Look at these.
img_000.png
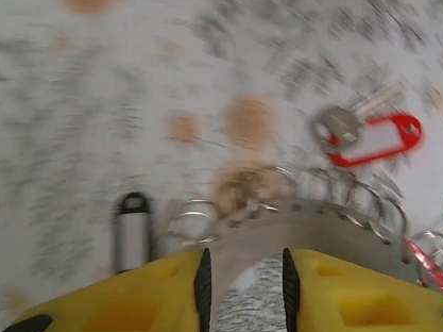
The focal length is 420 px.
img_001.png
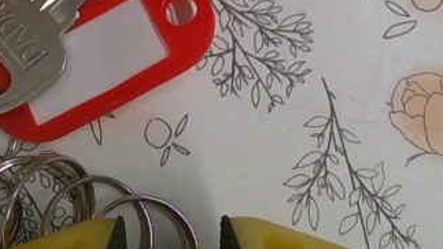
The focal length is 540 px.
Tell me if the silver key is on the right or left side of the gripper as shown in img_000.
Right
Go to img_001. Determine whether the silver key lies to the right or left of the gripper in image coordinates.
Left
